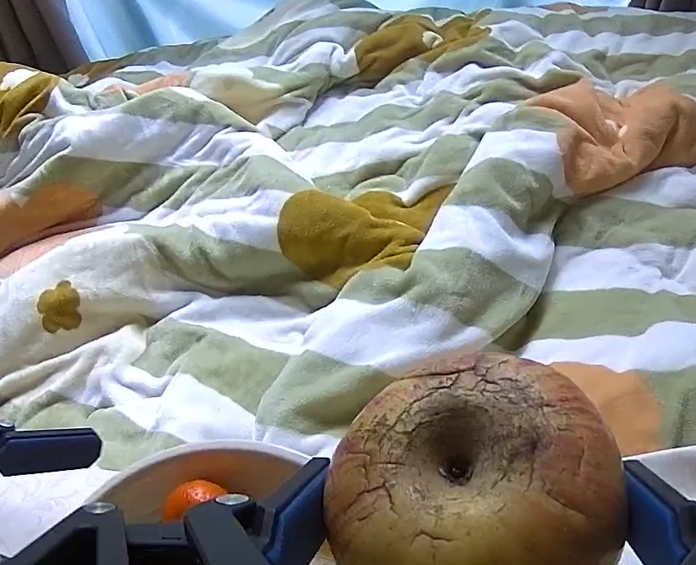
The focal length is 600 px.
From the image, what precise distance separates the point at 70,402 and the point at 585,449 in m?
0.642

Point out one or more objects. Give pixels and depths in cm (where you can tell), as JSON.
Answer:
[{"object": "mandarin", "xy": [194, 496]}, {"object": "striped flowered blanket", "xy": [463, 205], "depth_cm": 57.7}, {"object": "large wrinkled brown-yellow apple", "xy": [475, 504], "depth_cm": 10.0}]

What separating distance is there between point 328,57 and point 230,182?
0.318m

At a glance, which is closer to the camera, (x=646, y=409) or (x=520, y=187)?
(x=646, y=409)

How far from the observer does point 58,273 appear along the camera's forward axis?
698 millimetres

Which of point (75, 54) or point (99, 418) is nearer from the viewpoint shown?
point (99, 418)

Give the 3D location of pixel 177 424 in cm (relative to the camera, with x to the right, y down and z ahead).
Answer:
(-15.5, 12.2, 52.1)

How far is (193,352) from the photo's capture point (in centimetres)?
60.7

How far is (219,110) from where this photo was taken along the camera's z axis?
825mm

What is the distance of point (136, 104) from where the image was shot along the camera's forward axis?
2.706 feet

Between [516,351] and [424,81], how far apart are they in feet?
1.611

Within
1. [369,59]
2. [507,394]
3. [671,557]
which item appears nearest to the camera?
[671,557]

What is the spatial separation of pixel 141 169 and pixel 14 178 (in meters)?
0.232

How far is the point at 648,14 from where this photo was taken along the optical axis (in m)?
0.897

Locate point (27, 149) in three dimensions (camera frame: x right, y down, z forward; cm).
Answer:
(-50.2, -20.7, 83.7)

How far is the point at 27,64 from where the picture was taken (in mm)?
1273

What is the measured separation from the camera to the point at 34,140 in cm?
83.3

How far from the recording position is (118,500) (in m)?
0.266
